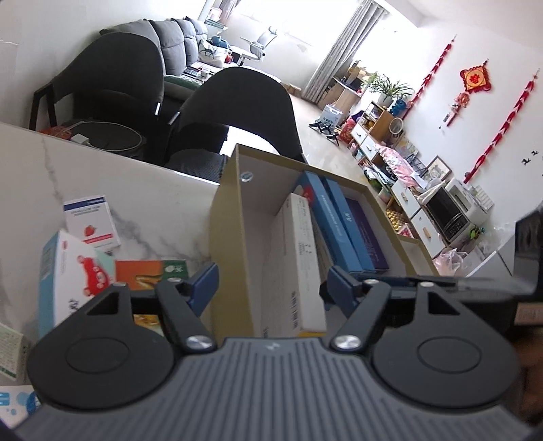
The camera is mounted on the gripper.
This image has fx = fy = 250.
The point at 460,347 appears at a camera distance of 0.048 meters.
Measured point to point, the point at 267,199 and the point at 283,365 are 0.351 meters apart.
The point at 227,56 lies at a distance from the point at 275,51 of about 1.749 meters.
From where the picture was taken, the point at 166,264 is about 0.257 meters away.
